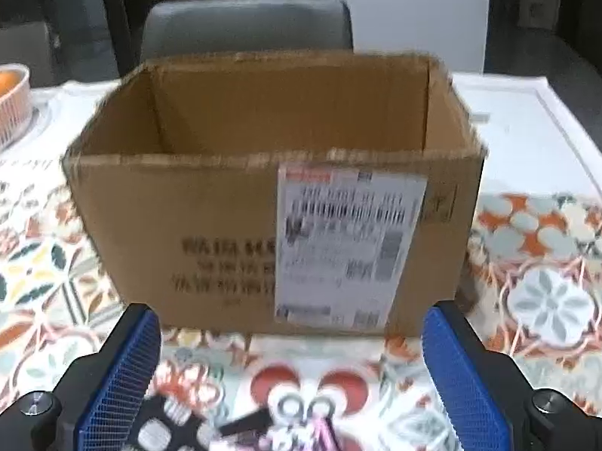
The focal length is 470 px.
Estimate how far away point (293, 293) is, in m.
0.280
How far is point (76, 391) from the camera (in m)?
0.079
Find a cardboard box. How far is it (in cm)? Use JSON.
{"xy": [171, 173], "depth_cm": 23.4}
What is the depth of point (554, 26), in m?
2.999
